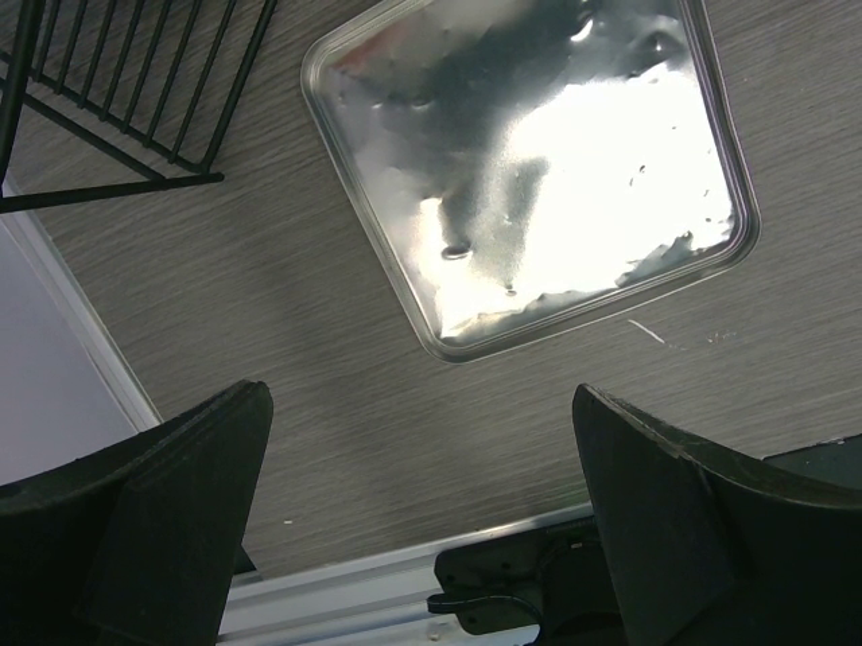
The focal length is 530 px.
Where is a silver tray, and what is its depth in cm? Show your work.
Location: (536, 158)
Opposite edges: (353, 204), (721, 86)
Size in pixels = sqrt((721 - 353)^2 + (204 - 86)^2) = 386 px
Real size: about 19.1 cm
Depth = focal length * real size / size in pixels = 530 * 19.1 / 386 = 26.2 cm
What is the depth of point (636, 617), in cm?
10.5
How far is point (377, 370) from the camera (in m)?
0.325
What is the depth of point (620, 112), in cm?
25.7
